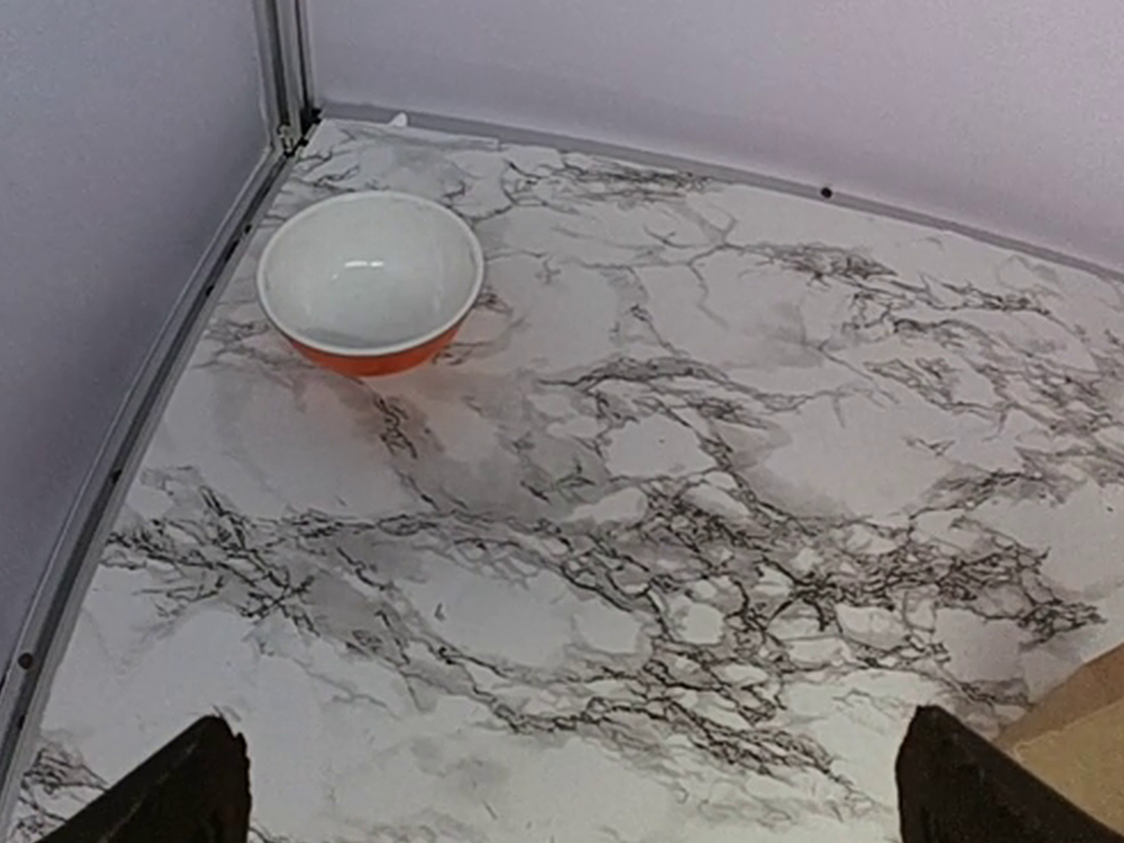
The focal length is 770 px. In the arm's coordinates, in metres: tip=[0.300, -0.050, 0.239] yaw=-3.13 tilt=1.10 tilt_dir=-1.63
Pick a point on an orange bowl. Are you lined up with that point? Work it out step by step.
Orange bowl: pixel (369, 280)
Going straight down, the gripper lands at: (498, 841)
Gap right in the picture ≈ -0.085 m
Gap up in the picture ≈ 0.283 m
Picture right, in the arm's axes = (cos(yaw), sin(yaw)) = (cos(-3.13), sin(-3.13)) = (-1.000, -0.012)
Picture up, in the arm's axes = (-sin(yaw), cos(yaw)) = (0.012, -1.000)
Move = gap right × picture right + gap up × picture up = -0.085 × (-1.000, -0.012) + 0.283 × (0.012, -1.000) = (0.088, -0.282) m
Goal = tip + move = (0.300, -0.050) + (0.088, -0.282) = (0.388, -0.332) m
Length of the move = √(0.088² + (-0.282)²) = 0.295 m
Lined up (within 0.02 m)? 0.295 ≥ 0.02, so no
